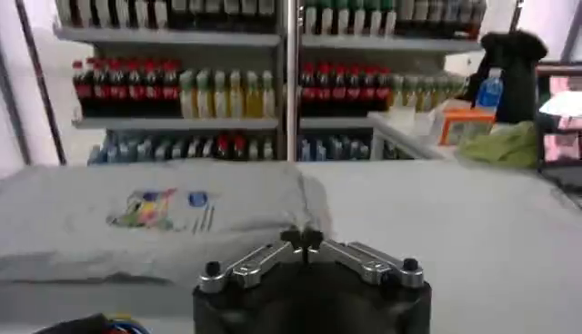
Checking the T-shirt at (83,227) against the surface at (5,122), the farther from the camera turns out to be the surface at (5,122).
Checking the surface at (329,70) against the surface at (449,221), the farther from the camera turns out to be the surface at (329,70).
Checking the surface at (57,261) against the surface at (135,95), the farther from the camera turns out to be the surface at (135,95).
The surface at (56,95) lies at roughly 181 centimeters from the camera.
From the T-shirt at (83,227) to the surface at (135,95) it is 103 centimeters.
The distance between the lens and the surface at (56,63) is 175 centimeters.
